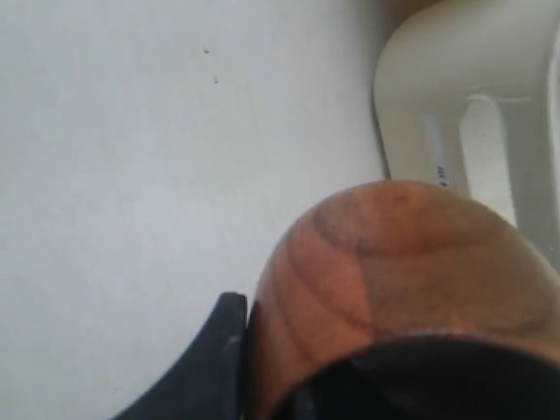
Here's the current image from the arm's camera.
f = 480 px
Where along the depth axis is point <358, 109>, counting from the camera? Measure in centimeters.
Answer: around 28.6 centimeters
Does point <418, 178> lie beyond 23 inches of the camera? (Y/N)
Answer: N
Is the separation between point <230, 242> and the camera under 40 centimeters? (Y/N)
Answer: Y
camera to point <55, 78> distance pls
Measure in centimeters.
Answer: around 23.6 centimeters
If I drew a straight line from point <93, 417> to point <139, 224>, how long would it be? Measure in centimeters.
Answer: around 11.5 centimeters
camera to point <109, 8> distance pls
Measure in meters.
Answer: around 0.237 meters
